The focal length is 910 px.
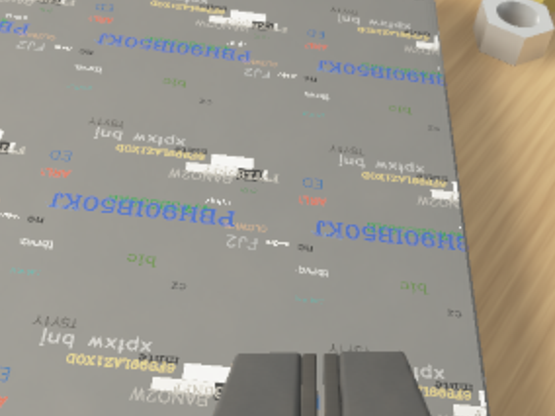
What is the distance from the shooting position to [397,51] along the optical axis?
231 millimetres

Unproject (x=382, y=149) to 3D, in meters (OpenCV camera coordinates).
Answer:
(0.024, -0.013, 0.206)

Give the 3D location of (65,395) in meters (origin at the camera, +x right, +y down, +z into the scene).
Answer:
(-0.036, 0.032, 0.155)

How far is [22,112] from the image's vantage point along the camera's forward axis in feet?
0.657

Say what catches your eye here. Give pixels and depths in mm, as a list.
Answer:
- book [40, 262]: 174 mm
- nut [509, 38]: 252 mm

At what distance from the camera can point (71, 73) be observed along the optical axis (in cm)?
21.1

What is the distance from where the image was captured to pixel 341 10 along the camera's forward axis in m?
0.240

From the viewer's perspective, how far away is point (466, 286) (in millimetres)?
181

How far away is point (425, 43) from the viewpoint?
235 mm

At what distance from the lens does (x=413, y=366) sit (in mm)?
167

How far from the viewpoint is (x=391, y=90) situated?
0.722 feet
